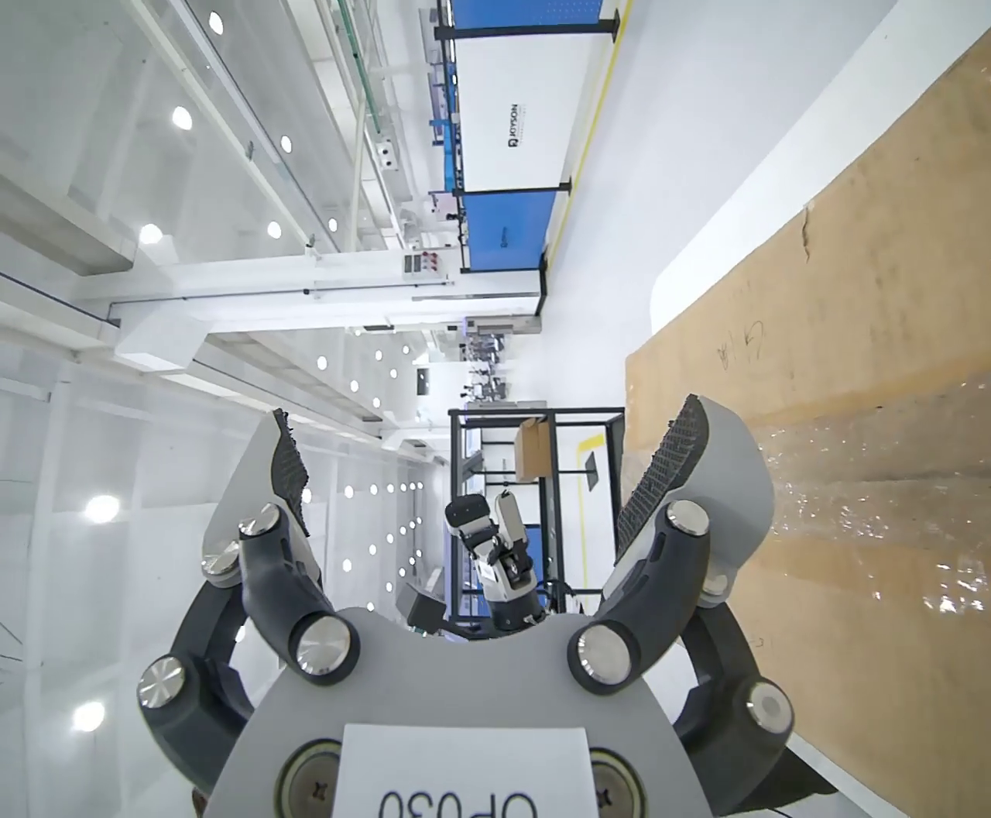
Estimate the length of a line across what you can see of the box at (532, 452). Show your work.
True size ≈ 23.3 cm
Endpoints: (531, 418), (534, 479)
Apparent size = √((534 - 531)² + (479 - 418)²) = 61 px
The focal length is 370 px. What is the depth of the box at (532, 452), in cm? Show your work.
Distance from the camera = focal length · true size / apparent size = 370 · 23.3 / 61 = 141.3 cm
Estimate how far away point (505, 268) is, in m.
5.079
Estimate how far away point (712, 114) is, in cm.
136.9
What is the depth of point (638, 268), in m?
2.190
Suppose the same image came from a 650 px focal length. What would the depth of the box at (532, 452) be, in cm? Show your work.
Distance from the camera = focal length · true size / apparent size = 650 · 23.3 / 61 = 248.3 cm
